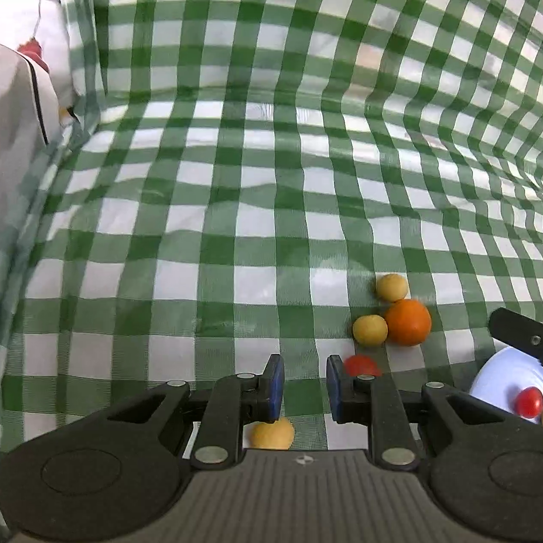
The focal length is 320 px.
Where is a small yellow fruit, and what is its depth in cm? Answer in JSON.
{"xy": [369, 329], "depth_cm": 24.1}
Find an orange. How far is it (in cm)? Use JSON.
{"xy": [409, 321], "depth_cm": 24.0}
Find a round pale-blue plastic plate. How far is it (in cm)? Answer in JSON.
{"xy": [511, 371], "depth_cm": 26.3}
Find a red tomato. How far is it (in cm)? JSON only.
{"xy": [530, 400], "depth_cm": 23.4}
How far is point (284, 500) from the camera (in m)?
0.05
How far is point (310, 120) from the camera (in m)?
0.35
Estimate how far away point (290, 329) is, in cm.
23.8
